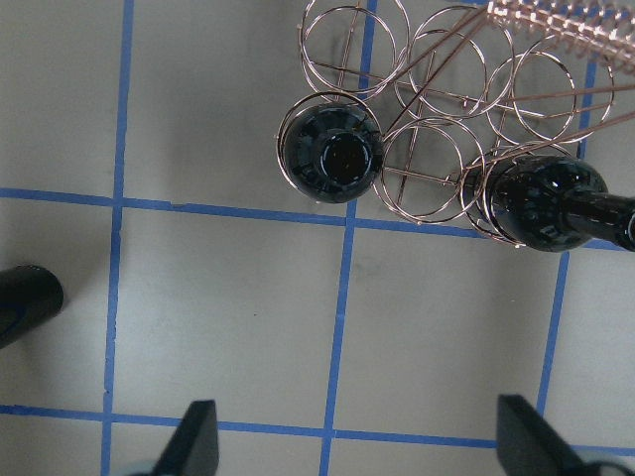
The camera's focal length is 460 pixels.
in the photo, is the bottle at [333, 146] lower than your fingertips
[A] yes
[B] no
B
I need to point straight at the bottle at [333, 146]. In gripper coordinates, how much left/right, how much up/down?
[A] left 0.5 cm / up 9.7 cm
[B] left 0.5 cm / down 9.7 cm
A
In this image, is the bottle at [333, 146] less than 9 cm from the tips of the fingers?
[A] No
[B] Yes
A
